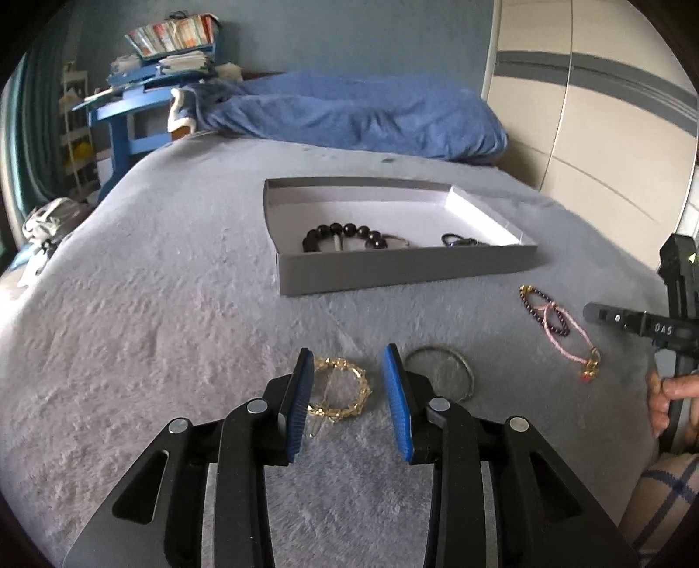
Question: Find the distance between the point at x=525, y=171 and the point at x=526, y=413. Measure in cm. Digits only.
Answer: 179.9

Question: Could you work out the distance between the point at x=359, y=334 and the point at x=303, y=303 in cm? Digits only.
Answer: 4.7

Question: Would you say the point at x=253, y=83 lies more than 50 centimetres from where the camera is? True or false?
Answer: true

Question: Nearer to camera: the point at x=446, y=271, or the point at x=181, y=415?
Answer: point at x=181, y=415

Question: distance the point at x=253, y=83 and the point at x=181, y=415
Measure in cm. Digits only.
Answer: 139.4

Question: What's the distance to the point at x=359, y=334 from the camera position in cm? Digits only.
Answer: 17.3

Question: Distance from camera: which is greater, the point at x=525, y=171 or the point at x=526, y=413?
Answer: point at x=525, y=171

